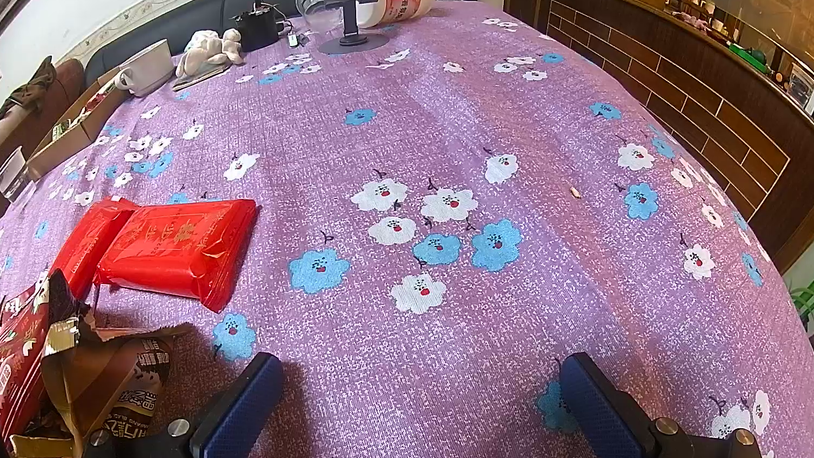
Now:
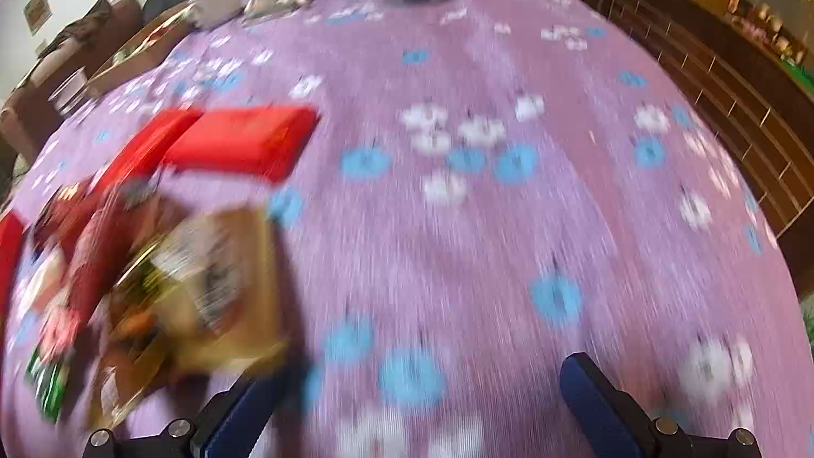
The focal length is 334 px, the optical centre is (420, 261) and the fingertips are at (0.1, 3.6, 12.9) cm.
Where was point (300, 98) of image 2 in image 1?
[235, 184]
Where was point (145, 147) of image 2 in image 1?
[78, 255]
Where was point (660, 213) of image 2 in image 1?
[664, 274]
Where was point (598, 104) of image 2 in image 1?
[574, 149]
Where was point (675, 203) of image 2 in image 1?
[678, 258]
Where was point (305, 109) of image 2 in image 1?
[242, 200]
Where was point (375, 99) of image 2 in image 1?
[321, 177]
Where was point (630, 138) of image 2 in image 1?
[617, 186]
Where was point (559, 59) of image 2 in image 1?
[520, 97]
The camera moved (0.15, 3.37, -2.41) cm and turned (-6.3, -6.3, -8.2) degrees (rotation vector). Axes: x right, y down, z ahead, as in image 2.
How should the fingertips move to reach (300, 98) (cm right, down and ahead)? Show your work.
Same point in image 1: (235, 184)
Lens distortion: too large to triangulate
Depth by eye ~ 20.2 cm
Right of the camera ~ -8.3 cm
Down from the camera ~ -11.3 cm
From the fingertips = (right, down, depth) - fingertips = (-8.3, -11.3, 20.2) - (0.1, 3.6, 12.9) = (-8.4, -14.9, 7.3) cm
Would closing now pinch that exact spot? no
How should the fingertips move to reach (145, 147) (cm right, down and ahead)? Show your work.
Same point in image 1: (78, 255)
Lens distortion: too large to triangulate
Depth by eye ~ 17.1 cm
Right of the camera ~ -20.1 cm
Down from the camera ~ -8.3 cm
From the fingertips = (right, down, depth) - fingertips = (-20.1, -8.3, 17.1) - (0.1, 3.6, 12.9) = (-20.2, -11.9, 4.2) cm
Would closing now pinch that exact spot? no
